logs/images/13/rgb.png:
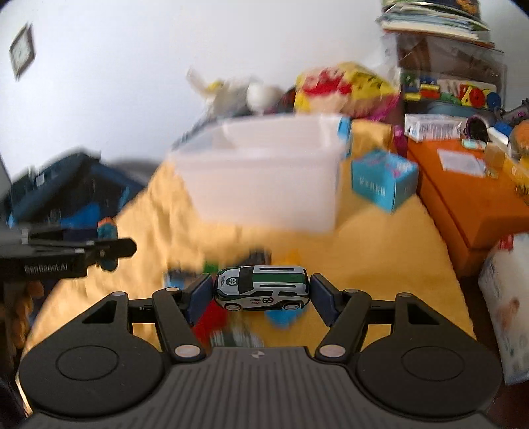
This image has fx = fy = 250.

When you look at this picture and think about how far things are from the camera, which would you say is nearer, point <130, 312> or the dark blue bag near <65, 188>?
It looks like point <130, 312> is nearer.

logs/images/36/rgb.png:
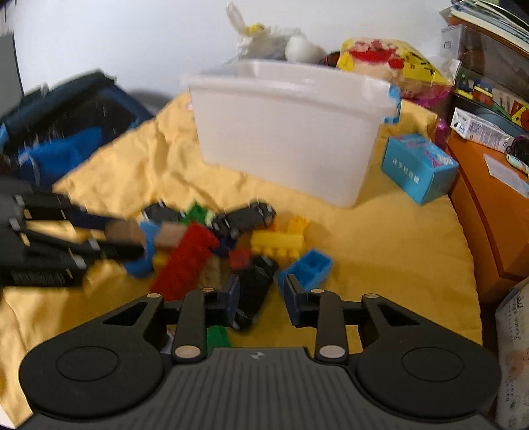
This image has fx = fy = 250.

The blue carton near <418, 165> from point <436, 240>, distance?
approx 11.2cm

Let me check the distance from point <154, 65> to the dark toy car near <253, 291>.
About 101.8cm.

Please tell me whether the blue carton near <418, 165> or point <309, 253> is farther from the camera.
My answer is the blue carton near <418, 165>.

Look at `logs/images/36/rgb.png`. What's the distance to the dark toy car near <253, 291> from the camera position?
Somewhere near 19.0cm.

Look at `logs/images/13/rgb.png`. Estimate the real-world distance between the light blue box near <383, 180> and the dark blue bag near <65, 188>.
Estimated: 74.8cm.

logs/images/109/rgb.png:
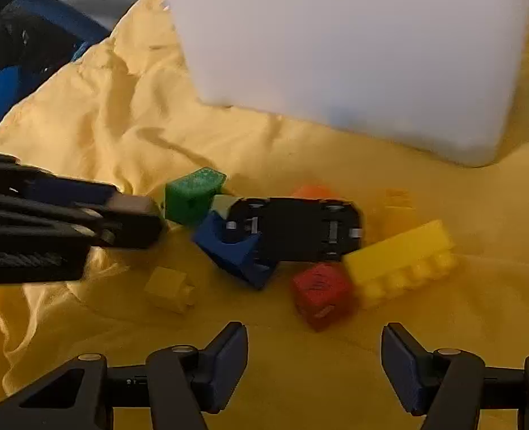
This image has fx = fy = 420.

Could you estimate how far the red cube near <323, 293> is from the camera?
I'd say 17.8cm.

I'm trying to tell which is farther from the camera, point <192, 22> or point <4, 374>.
I think point <192, 22>.

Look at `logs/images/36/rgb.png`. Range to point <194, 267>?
About 19.2cm.

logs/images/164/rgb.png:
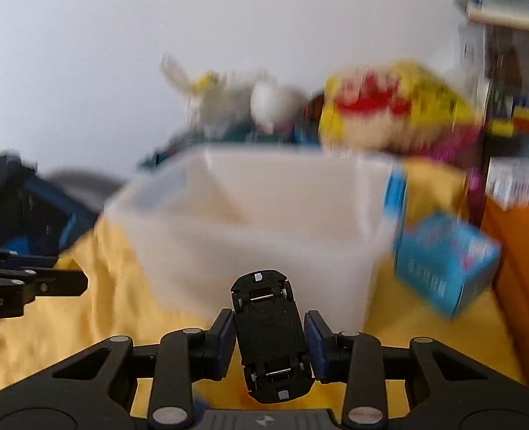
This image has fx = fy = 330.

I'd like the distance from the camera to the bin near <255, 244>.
About 23.2cm.

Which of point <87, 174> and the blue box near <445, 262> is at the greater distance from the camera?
That would be point <87, 174>.

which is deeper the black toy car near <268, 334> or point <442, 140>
Probably point <442, 140>.

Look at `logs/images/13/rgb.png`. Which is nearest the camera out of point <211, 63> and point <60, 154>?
That would be point <211, 63>.

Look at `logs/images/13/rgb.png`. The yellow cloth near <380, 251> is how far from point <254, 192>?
approx 19.2cm

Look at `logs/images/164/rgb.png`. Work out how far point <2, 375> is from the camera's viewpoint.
27.4cm from the camera.

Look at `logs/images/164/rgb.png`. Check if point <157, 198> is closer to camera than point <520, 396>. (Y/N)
N

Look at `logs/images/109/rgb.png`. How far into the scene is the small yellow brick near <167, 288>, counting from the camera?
It's 20.1cm away.

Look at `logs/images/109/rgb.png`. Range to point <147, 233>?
That's 19.3cm.

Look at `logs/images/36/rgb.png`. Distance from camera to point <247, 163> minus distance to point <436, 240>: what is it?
8.3cm behind.

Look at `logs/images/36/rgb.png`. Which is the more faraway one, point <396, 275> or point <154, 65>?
Probably point <154, 65>.

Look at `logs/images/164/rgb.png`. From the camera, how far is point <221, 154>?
Roughly 42.1cm.

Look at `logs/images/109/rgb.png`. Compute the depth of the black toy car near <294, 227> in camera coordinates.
It's roughly 19.6cm from the lens.

